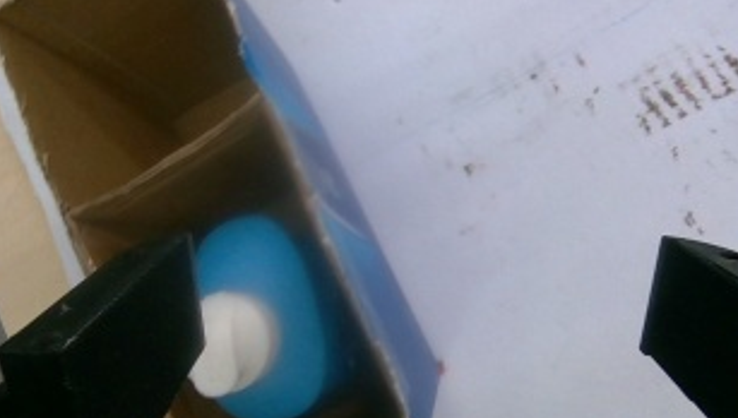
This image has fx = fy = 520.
Q: Let me check the distance from point (568, 133) to point (647, 114). Give it in mm.
A: Roughly 51 millimetres.
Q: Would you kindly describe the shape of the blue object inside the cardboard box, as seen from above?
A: It has a rounded, oval shape.
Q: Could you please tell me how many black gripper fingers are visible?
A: Two gripper fingers.
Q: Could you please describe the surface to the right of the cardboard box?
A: It is a whitish surface with dark scuffs and marks on it.
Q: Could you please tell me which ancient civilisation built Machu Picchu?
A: Machu Picchu was built by the Inca civilisation in the fifteenth century.
